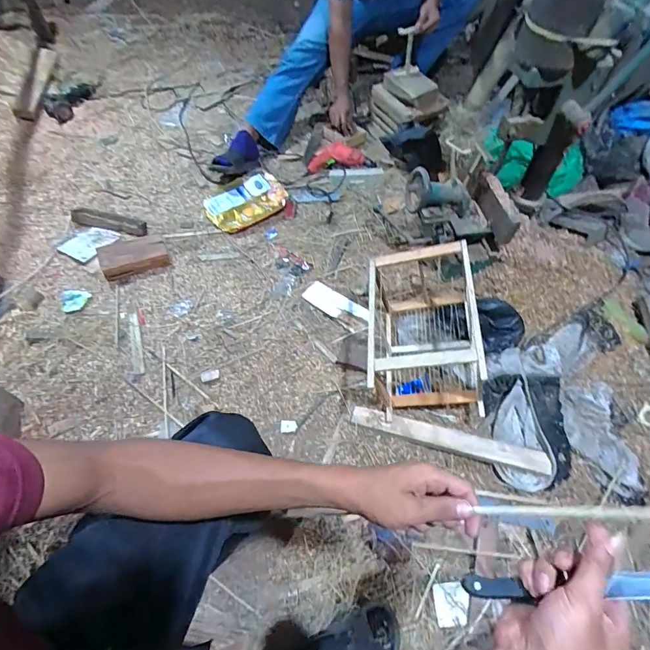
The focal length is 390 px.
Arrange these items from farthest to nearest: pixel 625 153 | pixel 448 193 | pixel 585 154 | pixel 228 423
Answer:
pixel 625 153, pixel 585 154, pixel 448 193, pixel 228 423

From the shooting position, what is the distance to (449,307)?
3.536ft

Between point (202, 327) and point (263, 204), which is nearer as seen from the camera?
point (202, 327)

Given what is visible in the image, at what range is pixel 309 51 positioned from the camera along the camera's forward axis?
5.318 ft

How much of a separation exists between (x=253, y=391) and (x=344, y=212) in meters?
0.73

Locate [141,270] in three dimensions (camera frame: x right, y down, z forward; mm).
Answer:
(-563, -165, 1215)

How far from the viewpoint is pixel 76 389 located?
98.6 centimetres

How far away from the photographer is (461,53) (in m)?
2.14

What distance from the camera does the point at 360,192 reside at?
4.813ft

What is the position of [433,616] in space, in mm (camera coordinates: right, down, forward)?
(216, 580, 763)

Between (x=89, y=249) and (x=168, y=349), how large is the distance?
0.46 meters

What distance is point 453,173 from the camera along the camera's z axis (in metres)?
1.16

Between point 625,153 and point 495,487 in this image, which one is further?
point 625,153

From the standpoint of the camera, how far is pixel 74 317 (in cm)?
111.0

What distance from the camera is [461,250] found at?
91.1cm

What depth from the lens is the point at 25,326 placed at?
105.6 centimetres

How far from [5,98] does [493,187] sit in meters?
1.86

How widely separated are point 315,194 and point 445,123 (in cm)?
61.0

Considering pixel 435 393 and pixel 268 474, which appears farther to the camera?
pixel 435 393

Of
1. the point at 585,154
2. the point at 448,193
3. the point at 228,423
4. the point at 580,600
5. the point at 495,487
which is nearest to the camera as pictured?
the point at 580,600

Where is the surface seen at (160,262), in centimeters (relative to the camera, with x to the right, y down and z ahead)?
(-51.3, -19.3, 124.0)

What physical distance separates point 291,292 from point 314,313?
0.11 m

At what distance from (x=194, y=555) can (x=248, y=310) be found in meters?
0.82
